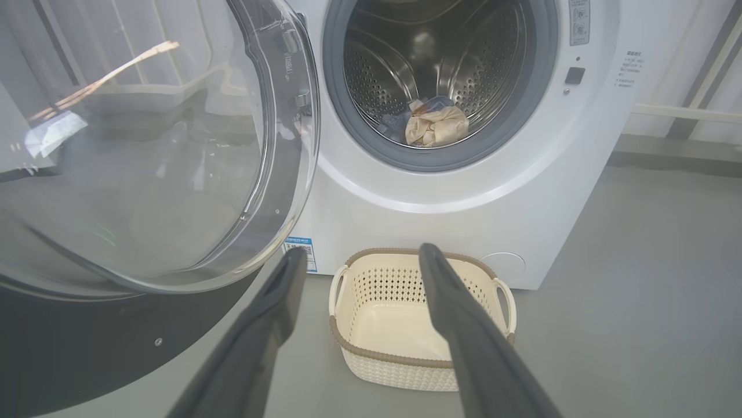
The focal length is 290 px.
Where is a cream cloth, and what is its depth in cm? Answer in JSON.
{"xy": [436, 128], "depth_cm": 53.6}
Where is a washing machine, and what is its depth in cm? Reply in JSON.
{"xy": [537, 62], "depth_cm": 37.4}
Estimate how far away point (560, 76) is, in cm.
38.1
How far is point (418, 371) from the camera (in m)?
0.376
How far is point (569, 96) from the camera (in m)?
0.395
